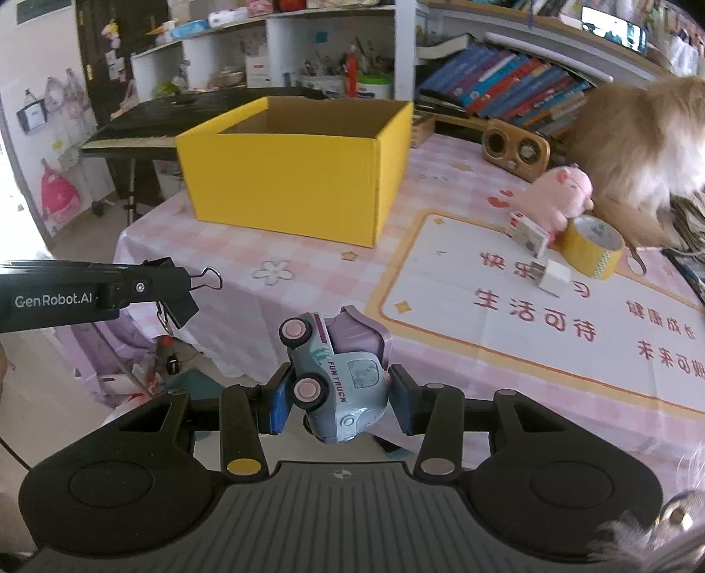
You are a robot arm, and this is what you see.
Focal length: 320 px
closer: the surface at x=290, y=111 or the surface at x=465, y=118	The surface at x=290, y=111
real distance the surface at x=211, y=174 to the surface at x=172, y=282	8.6 inches
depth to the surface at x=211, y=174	13.0 inches
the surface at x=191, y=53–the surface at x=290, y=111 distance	32.1 inches
